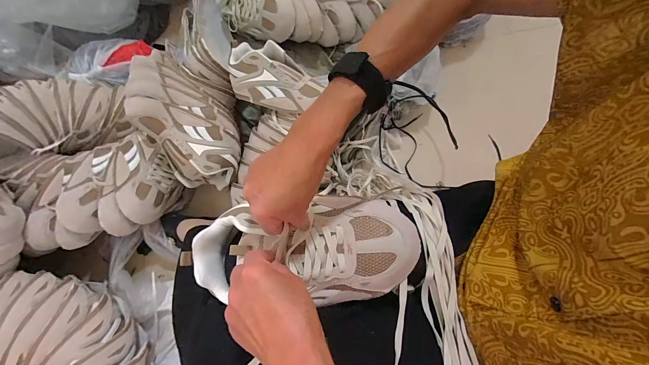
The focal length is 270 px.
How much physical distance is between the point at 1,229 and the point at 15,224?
0.02m

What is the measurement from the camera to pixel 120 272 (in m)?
0.62

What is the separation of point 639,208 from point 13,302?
830 mm

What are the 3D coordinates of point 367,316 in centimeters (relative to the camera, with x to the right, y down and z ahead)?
(5.5, 16.8, 34.4)

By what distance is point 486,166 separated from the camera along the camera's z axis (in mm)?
781

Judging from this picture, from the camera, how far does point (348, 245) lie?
309 mm

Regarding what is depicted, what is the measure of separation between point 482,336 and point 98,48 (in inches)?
41.24

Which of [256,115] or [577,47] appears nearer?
[577,47]

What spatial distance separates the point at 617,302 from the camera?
187 mm

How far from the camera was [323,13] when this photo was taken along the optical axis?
0.66 metres

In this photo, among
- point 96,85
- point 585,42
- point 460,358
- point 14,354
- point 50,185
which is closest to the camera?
point 585,42

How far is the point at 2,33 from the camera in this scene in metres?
0.69

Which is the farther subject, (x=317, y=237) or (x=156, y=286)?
(x=156, y=286)

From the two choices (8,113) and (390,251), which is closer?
(390,251)

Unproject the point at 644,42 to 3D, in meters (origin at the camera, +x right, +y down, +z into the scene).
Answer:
(0.216, -0.095, 0.185)

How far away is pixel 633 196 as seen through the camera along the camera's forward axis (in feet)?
0.61

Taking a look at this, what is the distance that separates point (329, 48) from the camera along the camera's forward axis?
72.3cm

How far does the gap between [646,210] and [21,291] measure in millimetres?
834

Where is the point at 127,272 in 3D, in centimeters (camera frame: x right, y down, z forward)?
(-45.9, 20.9, 63.9)

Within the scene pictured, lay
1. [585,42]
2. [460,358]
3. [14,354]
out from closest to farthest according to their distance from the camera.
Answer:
1. [585,42]
2. [460,358]
3. [14,354]

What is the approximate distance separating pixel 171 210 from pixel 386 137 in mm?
572

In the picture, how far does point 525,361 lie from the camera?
24.9 cm

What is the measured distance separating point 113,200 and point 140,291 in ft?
0.70
